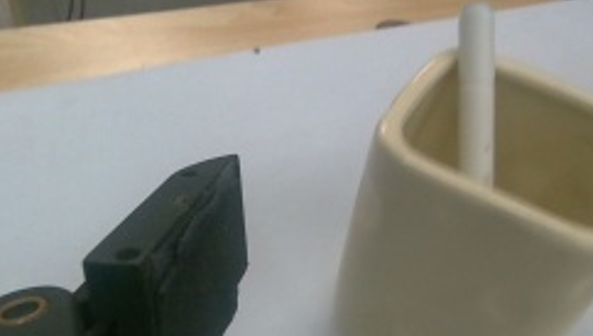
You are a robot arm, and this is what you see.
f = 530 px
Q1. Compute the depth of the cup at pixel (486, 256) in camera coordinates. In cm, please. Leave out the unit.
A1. 14.6

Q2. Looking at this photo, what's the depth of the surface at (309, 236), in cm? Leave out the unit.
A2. 26.4

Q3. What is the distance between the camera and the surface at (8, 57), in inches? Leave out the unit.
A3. 15.0

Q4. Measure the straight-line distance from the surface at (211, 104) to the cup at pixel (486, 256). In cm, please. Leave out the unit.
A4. 22.3

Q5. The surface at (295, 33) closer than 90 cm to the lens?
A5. yes

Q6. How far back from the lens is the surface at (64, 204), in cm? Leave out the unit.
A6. 26.7

